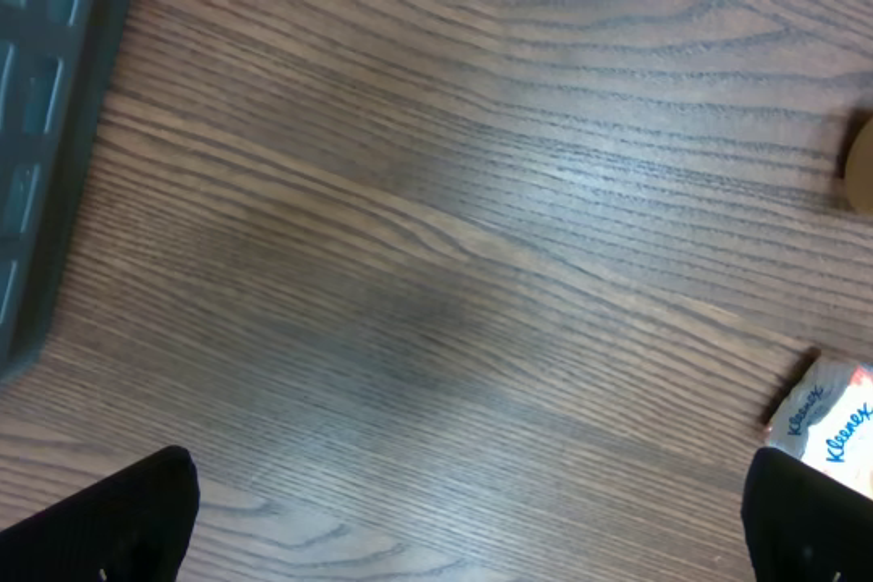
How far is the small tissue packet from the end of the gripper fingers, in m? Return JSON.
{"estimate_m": 0.213}
